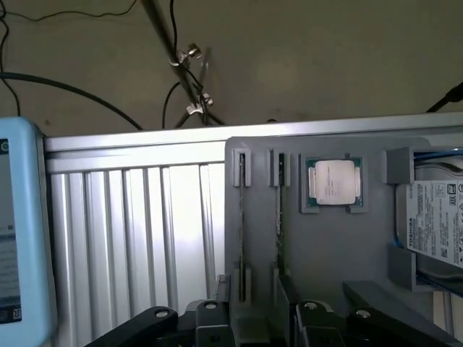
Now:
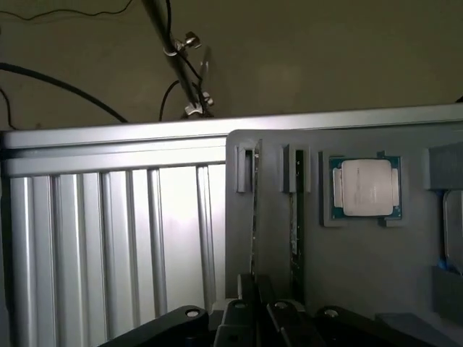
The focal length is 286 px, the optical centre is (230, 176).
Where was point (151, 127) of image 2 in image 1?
[163, 134]
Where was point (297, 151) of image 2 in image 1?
[280, 154]
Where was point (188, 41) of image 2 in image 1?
[190, 52]
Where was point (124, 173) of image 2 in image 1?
[141, 170]
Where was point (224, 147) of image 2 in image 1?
[223, 150]
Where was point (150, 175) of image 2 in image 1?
[162, 172]
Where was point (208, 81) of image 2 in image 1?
[208, 82]
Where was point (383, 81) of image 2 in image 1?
[376, 80]
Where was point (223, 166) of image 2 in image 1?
[222, 165]
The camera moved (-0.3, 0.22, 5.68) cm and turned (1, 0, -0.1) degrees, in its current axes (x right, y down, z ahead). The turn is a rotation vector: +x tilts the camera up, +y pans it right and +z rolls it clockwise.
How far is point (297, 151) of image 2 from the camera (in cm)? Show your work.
In image 1: (280, 154)
Lens distortion: small
Corrected for the turn = (280, 154) rotated by (-1, 0, 0.1) degrees = (280, 159)
Parallax in x = 280 - 297 = -17 px
Pixels from centre = 280 - 230 = 50 px
Depth = (focal length * move right - pixels from centre * move ahead) / parallax = (286 * (-0.3) - 50 * 5.68) / (-17) = (-85.8 - 284) / (-17) = -369.8 / (-17) = 21.8 cm
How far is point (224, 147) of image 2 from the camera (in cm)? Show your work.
In image 1: (223, 150)
Lens distortion: small
Corrected for the turn = (223, 150) rotated by (-1, 0, 0.1) degrees = (223, 155)
Parallax in y = 155 - 147 = 8 px, too small to triangulate
Depth: about 23.4 cm
